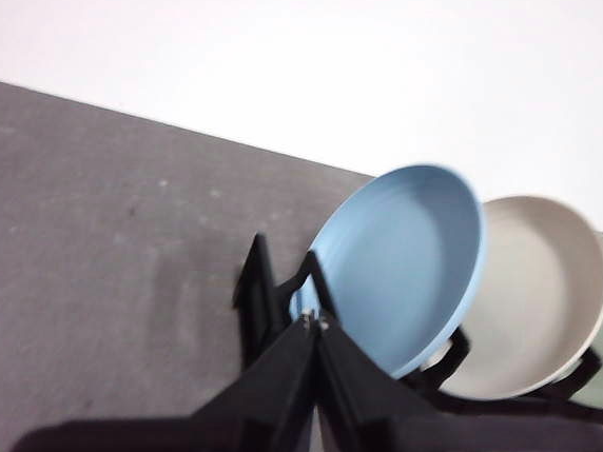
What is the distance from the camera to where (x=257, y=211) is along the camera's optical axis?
62.3 cm

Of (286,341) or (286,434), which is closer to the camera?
(286,434)

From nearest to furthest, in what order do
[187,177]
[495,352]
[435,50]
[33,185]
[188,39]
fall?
[495,352], [33,185], [187,177], [188,39], [435,50]

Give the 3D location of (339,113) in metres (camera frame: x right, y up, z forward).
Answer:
(0.066, 0.193, 0.819)

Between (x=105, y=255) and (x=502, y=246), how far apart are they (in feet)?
1.250

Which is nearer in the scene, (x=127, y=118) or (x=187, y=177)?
(x=187, y=177)

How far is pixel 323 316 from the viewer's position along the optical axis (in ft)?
0.416

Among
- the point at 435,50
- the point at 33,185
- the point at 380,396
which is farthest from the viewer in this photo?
the point at 435,50

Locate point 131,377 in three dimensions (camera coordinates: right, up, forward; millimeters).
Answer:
(-122, -109, 348)

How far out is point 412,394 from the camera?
0.086 metres

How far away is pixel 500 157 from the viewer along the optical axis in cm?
92.0

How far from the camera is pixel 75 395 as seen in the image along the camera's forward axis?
12.68 inches

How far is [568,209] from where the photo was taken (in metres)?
0.419

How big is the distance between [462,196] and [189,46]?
0.510m

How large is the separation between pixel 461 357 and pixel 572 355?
0.271 feet

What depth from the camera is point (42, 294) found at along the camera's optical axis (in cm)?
38.6

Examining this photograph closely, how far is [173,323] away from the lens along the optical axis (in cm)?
40.5

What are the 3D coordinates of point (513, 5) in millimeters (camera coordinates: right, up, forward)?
(334, 347, 750)

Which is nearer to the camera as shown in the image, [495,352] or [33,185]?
[495,352]

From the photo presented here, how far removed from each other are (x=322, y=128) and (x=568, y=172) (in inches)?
20.66

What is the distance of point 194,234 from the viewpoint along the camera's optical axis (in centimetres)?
52.9

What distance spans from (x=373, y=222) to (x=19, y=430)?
0.318m

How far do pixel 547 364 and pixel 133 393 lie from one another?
31.0cm
